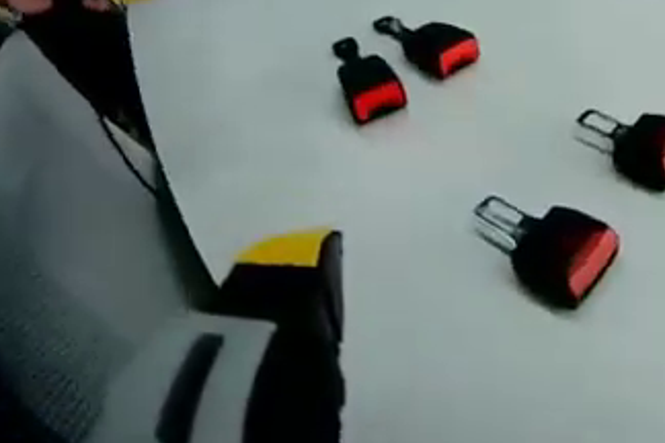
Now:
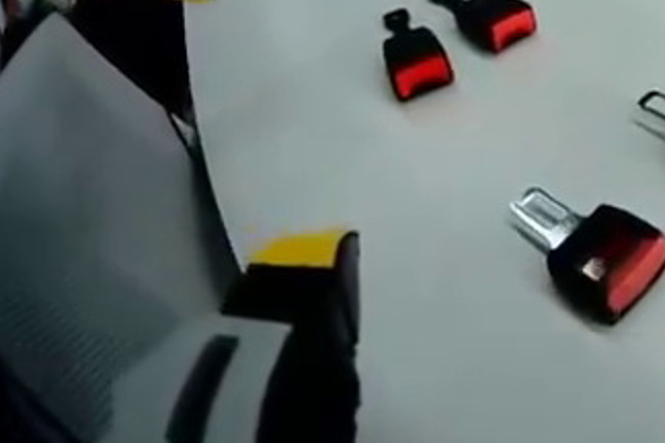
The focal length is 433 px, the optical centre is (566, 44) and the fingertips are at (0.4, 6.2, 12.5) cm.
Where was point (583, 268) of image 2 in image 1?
[543, 262]
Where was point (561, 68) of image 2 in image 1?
[503, 92]
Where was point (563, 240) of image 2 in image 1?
[522, 240]
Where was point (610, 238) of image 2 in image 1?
[565, 235]
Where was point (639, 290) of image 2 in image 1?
[592, 278]
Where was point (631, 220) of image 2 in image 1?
[582, 219]
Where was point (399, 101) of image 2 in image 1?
[356, 124]
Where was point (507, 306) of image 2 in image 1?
[474, 299]
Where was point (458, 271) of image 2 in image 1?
[430, 273]
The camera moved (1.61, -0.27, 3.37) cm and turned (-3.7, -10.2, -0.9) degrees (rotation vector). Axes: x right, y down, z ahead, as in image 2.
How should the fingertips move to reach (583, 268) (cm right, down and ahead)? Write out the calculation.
Same point in image 1: (543, 262)
Lens distortion: significant, but it mostly cancels in the depth
Corrected for the turn = (543, 262) rotated by (3.7, 10.2, 0.9) degrees = (617, 229)
Parallax in y = 229 − 268 = -39 px
Pixels from centre = 229 − 44 = 185 px
Depth = (focal length × move down − pixels from centre × move ahead) / parallax = (433 × (-0.27) − 185 × 3.37) / (-39) = (-116.91 − 623.45) / (-39) = -740.36 / (-39) = 19.0 cm
Right of the camera ≈ 0.8 cm
Down from the camera ≈ 10.9 cm
From the fingertips = (right, down, depth) − fingertips = (0.8, 10.9, 19.0) − (0.4, 6.2, 12.5) = (0.4, 4.7, 6.5) cm
Between the fingers? no
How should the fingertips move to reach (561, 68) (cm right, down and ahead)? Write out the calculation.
Same point in image 1: (503, 92)
Lens distortion: small
Corrected for the turn = (503, 92) rotated by (3.7, 10.2, 0.9) degrees = (580, 63)
Parallax in x = 580 − 561 = 19 px
Pixels from centre = 580 − 566 = 14 px
Depth = (focal length × move right − pixels from centre × move ahead) / parallax = (433 × 1.61 − 14 × 3.37) / 19 = (697.13 − 47.18) / 19 = 649.95 / 19 = 34.2 cm
Right of the camera = (x − centre x) × depth / focal length = (561 − 566) × 34.2 / 433 = -0.4 cm
Down from the camera = (y − centre y) × depth / focal length = (68 − 44) × 34.2 / 433 = 1.9 cm
From the fingertips = (right, down, depth) − fingertips = (-0.4, 1.9, 34.2) − (0.4, 6.2, 12.5) = (-0.8, -4.3, 21.7) cm
Between the fingers? no
